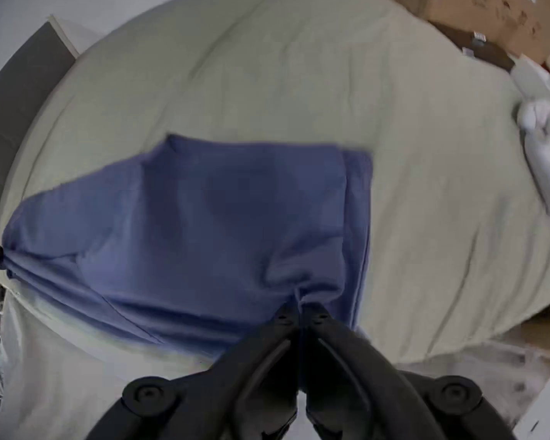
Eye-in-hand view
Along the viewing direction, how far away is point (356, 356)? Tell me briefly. Close to 60 mm.
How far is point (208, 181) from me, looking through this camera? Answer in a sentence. That's 171 mm.
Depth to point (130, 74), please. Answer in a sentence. The camera is 307 mm from point (130, 74).
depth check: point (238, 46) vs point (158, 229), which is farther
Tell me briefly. Point (238, 46).
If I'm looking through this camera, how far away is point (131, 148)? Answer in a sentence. I'd estimate 227 mm.
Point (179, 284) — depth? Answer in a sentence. The depth is 152 mm.
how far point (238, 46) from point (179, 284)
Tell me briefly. About 335 mm, straight-line.
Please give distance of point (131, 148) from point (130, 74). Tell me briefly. Close to 236 mm.
